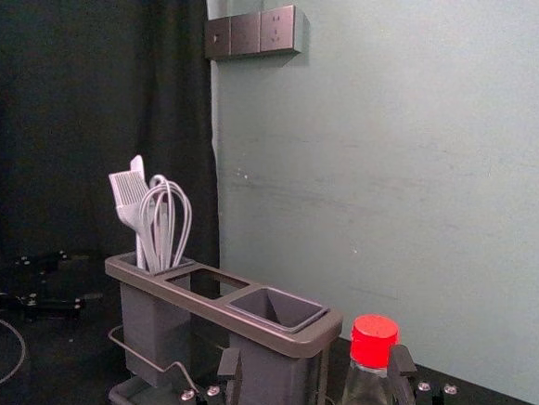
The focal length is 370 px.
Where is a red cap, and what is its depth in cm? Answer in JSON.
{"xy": [376, 332], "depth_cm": 22.7}
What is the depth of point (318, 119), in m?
0.82
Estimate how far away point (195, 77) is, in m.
0.92
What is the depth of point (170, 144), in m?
0.93
